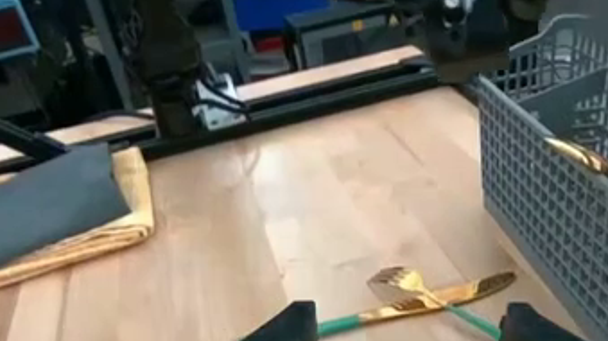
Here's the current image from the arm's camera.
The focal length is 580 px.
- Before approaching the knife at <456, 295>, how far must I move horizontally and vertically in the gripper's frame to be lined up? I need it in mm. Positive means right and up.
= (67, -153)
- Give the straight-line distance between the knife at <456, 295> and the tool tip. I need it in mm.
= 346
